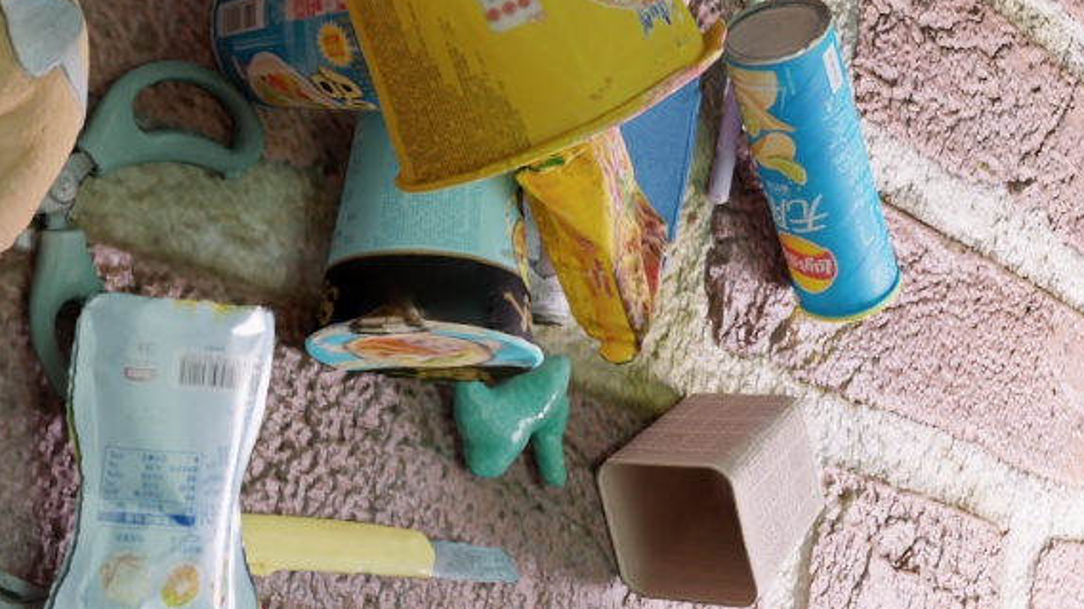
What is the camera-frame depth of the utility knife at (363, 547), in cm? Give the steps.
Edge pixels: (243, 543), (506, 552)
Physical span across the view ≈ 12.8 cm
Span in the image = √((506 − 243)² + (552 − 543)²) = 263 px
Focal length ≈ 1750 px
Depth = focal length × physical span ÷ span in the image = 1750 × 12.8 ÷ 263 = 85.2 cm
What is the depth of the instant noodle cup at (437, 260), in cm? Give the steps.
Edge pixels: (379, 113), (379, 373)
Physical span across the view ≈ 12.3 cm
Span in the image = 373 − 113 = 260 px
Depth = focal length × physical span ÷ span in the image = 1750 × 12.3 ÷ 260 = 82.8 cm
